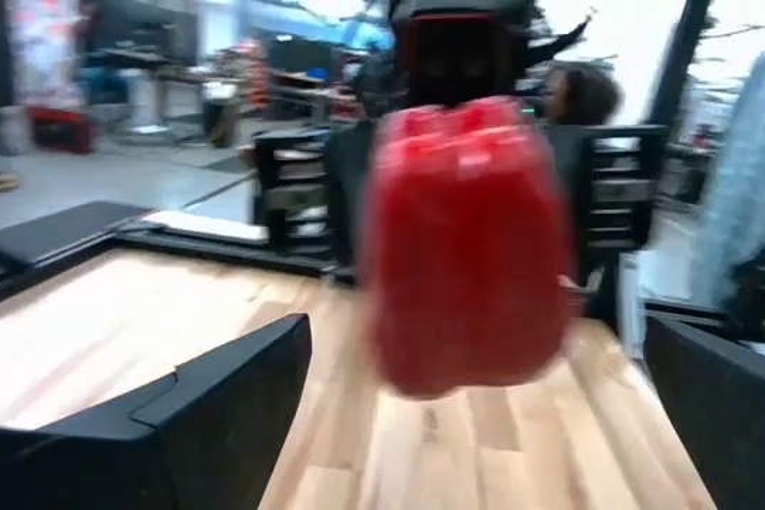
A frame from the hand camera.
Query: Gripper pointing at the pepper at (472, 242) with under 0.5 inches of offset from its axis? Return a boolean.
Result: false
